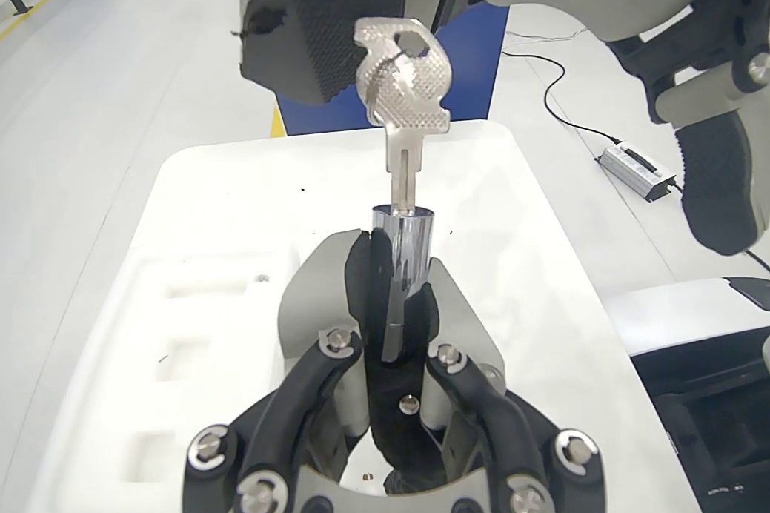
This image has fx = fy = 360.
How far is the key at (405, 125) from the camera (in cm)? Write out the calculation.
Physical size ≈ 5.1 cm
Endpoints: (401, 18), (410, 214)
Size in pixels = √((410 − 401)² + (214 − 18)²) = 196 px
Depth = focal length × physical size / size in pixels = 360 × 5.1 / 196 = 9.4 cm
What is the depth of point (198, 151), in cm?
60.1
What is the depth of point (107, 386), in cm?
33.3
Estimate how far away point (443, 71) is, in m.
0.09
